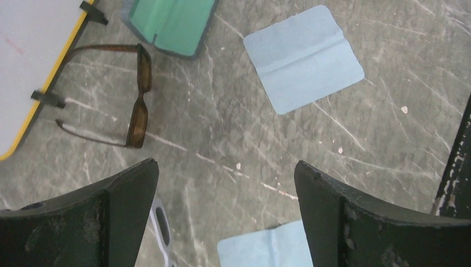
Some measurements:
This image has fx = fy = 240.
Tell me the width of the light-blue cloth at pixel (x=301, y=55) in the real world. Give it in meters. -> 0.138 meters
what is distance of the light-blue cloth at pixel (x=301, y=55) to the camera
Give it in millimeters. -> 352 millimeters
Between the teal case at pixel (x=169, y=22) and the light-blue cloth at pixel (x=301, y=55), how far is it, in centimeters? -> 20.6 centimeters
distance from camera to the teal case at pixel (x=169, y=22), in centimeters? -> 36.3 centimeters
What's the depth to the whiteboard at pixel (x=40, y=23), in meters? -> 0.331 meters
